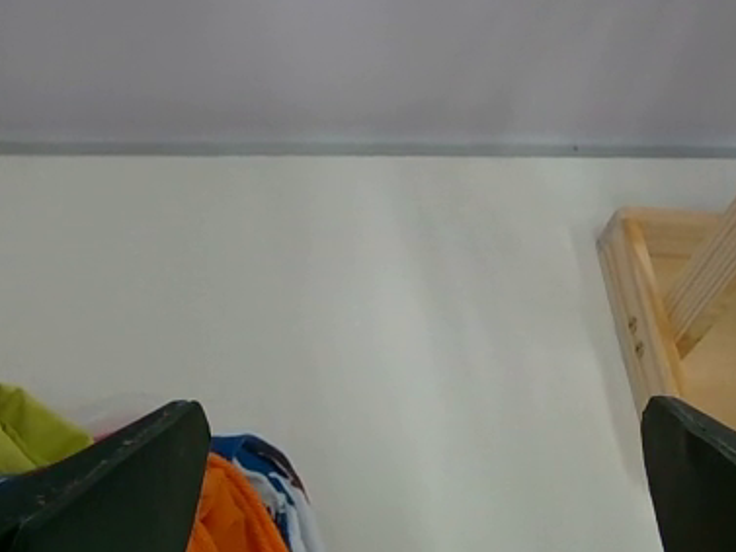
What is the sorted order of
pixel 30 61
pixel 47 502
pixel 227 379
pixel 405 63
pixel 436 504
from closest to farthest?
pixel 47 502 < pixel 436 504 < pixel 227 379 < pixel 30 61 < pixel 405 63

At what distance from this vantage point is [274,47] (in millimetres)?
631

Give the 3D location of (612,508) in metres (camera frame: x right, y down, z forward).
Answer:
(0.175, 0.166, 0.526)

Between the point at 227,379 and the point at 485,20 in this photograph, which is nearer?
the point at 227,379

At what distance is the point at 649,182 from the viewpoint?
0.736m

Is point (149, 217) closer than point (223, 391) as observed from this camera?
No

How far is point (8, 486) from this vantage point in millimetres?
102

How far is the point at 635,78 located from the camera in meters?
0.713

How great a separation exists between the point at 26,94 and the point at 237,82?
0.166m

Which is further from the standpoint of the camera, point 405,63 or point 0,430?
point 405,63

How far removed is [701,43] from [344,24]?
0.332m

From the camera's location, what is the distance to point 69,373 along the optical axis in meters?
0.539

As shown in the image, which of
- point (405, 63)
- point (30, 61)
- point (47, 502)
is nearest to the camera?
point (47, 502)

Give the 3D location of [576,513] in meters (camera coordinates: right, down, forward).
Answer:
(0.147, 0.168, 0.520)

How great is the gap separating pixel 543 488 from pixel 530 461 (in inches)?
0.87

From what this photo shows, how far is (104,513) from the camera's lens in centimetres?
10.5

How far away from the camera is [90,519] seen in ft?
0.331

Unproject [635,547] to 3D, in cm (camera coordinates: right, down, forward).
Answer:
(18.7, 18.9, 51.0)

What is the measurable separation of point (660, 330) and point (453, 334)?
15.7cm

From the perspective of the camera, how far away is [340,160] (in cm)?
69.5

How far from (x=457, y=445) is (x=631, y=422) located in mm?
142

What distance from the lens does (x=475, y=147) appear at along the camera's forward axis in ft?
2.419

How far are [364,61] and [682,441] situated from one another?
0.574 meters
